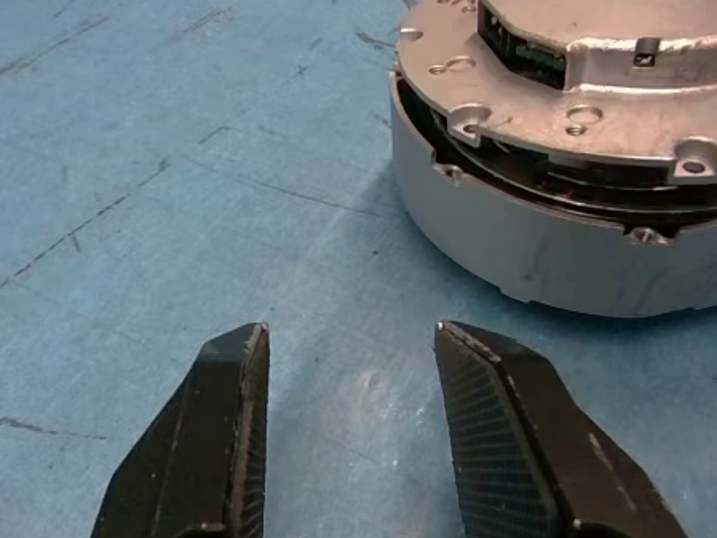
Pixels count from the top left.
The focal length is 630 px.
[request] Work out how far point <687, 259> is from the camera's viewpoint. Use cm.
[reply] 10.9
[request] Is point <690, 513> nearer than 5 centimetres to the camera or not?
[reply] No.
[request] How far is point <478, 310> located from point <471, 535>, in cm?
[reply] 5.7
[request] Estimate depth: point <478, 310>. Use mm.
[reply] 135
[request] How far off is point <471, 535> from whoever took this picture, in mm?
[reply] 85
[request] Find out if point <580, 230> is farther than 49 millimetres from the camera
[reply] Yes.
